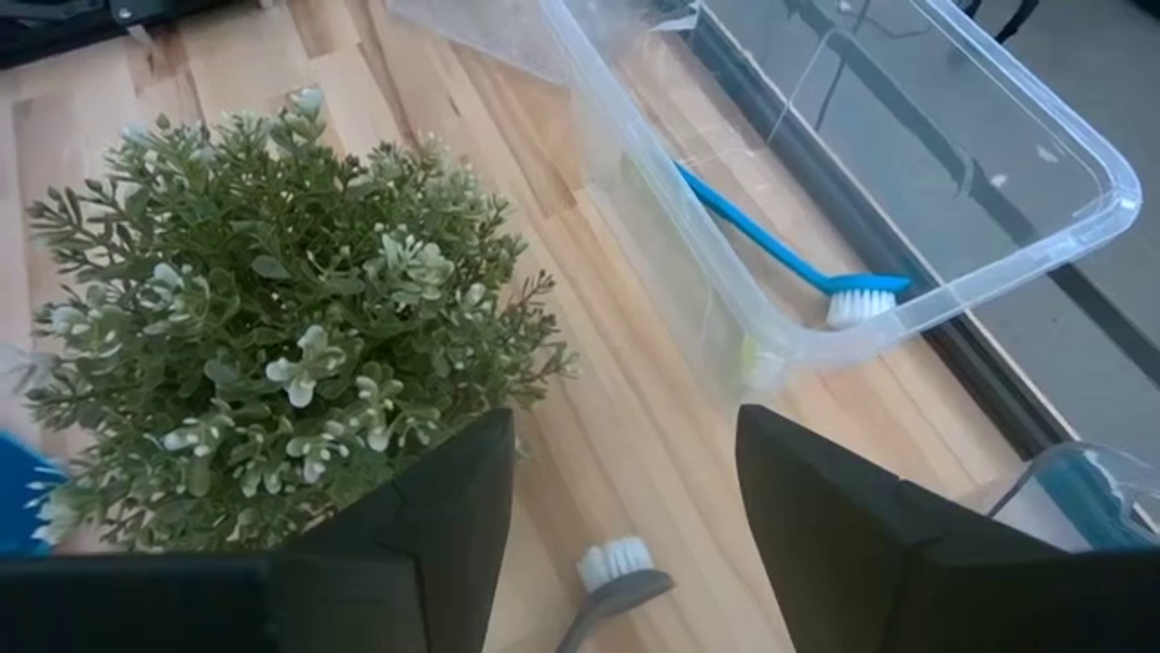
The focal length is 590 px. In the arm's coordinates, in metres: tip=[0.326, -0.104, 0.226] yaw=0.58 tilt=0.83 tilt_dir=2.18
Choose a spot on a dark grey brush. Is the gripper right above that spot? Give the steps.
Dark grey brush: pixel (617, 572)
Going straight down, the gripper lands at: (607, 555)
Offset right in the picture ~ 0.004 m
Offset up in the picture ~ -0.008 m
Picture right, in the arm's axes = (cos(yaw), sin(yaw)) = (cos(0.58), sin(0.58)) = (0.836, 0.548)
Picture up, in the arm's axes = (-sin(yaw), cos(yaw)) = (-0.548, 0.836)
Move = offset right * picture right + offset up * picture up = 0.004 * (0.836, 0.548) + (-0.008) * (-0.548, 0.836) = (0.008, -0.004) m
New position = tip + move = (0.326, -0.104) + (0.008, -0.004) = (0.334, -0.108) m
Distance to move = sqrt(0.008**2 + (-0.004)**2) = 0.009 m
Lined up (within 0.02 m)? 0.009 < 0.02, so yes
